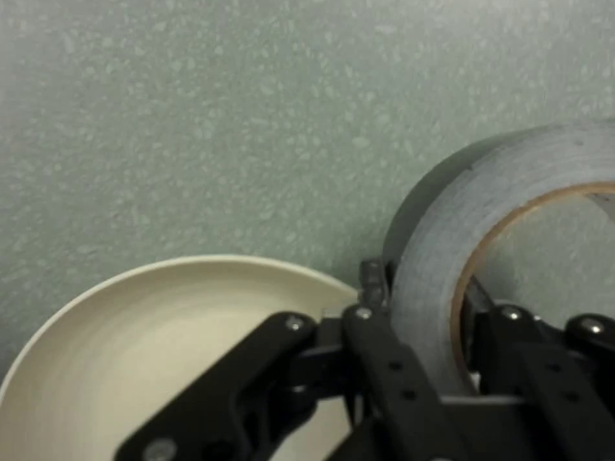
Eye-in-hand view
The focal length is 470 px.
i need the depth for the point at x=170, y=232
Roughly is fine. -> 27 cm
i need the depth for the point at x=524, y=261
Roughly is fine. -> 27 cm
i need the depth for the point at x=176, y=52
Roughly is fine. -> 25 cm
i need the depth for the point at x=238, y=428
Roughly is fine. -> 9 cm
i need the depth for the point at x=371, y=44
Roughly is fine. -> 24 cm
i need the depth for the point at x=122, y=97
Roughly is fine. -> 25 cm
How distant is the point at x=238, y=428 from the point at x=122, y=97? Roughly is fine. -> 21 cm
